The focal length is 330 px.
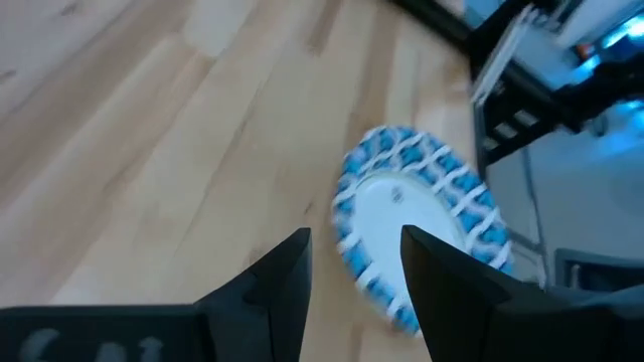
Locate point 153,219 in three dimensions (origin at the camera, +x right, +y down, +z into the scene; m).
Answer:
(-0.109, 0.022, 0.205)

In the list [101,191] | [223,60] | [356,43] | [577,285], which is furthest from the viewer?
[577,285]

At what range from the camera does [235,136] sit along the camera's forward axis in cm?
26.2

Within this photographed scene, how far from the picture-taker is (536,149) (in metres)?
2.584

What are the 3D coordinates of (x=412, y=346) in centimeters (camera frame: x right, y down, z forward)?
(6.8, 12.6, 25.3)

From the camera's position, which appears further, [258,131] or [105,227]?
[258,131]

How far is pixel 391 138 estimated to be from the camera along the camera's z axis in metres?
0.290

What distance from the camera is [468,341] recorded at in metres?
0.065

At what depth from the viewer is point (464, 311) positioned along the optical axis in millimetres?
66

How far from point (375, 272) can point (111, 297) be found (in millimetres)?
156

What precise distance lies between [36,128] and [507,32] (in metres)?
0.565

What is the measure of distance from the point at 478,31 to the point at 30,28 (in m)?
0.563

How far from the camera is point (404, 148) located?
12.01 inches

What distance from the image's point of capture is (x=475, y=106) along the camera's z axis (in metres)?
0.486

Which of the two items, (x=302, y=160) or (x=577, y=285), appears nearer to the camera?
(x=302, y=160)

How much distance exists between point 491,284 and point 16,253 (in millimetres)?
218

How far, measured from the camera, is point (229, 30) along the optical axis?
311mm
